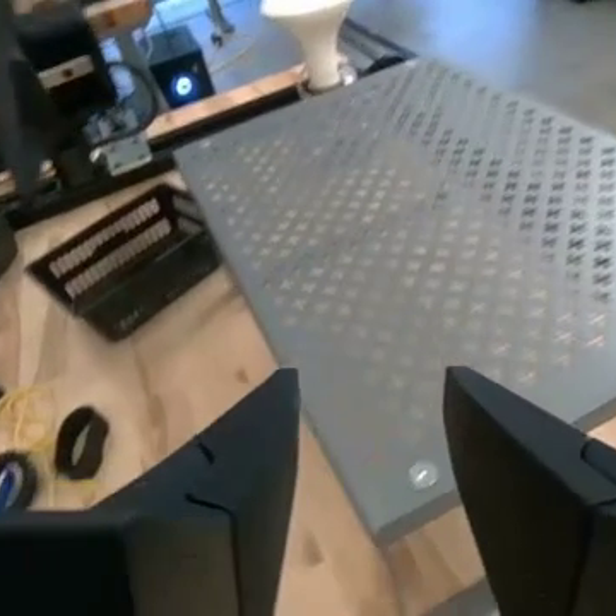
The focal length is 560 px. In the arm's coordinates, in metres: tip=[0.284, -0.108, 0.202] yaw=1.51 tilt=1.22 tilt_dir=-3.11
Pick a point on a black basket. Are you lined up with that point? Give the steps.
Black basket: pixel (168, 259)
Where the gripper would land, going straight down: (432, 569)
Gap right in the picture: about -0.188 m
Gap up in the picture: about 0.299 m
Picture right, in the arm's axes = (cos(yaw), sin(yaw)) = (cos(1.51), sin(1.51)) = (0.061, 0.998)
Picture up, in the arm's axes = (-sin(yaw), cos(yaw)) = (-0.998, 0.061)
Move = gap right * picture right + gap up * picture up = -0.188 * (0.061, 0.998) + 0.299 * (-0.998, 0.061) = (-0.310, -0.169) m
Target = tip + move = (0.284, -0.108) + (-0.310, -0.169) = (-0.026, -0.277) m
Length of the move = sqrt((-0.310)^2 + (-0.169)^2) = 0.353 m
Lined up (within 0.02 m)? 0.353 >= 0.02, so no
